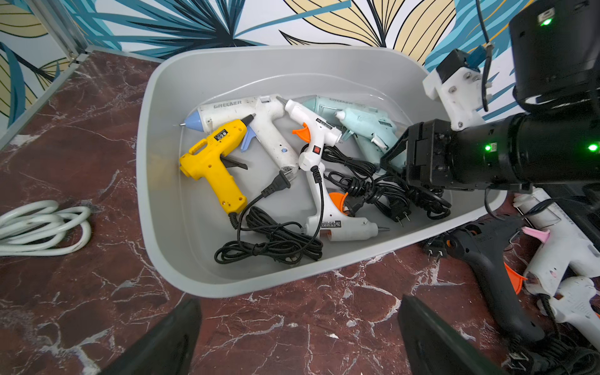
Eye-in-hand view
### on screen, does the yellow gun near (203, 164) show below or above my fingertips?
In the image, the yellow gun near (203, 164) is above the fingertips.

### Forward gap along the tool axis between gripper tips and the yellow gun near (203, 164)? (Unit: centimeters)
Close to 21.0 cm.

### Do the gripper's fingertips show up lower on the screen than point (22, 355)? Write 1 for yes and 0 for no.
0.

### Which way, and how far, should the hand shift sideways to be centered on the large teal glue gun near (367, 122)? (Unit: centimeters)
It comes to 11.7 cm to the right.

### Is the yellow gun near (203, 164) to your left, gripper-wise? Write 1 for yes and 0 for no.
1

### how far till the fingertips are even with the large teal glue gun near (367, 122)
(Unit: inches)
I'd say 12.0 in.

